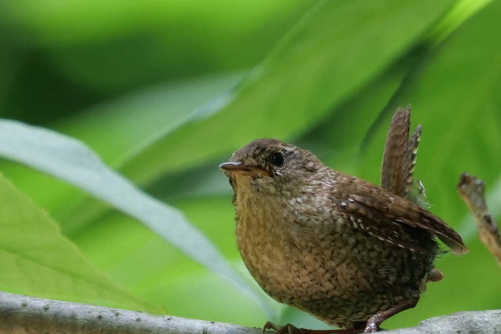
In three-dimensional space, how far apart are the bare twig @ (498, 244) and the small brown bird @ (336, 232) (m)? No need to be exact. Answer in a sentence.
Answer: The bare twig @ (498, 244) and the small brown bird @ (336, 232) sit about 0.04 metres from each other.
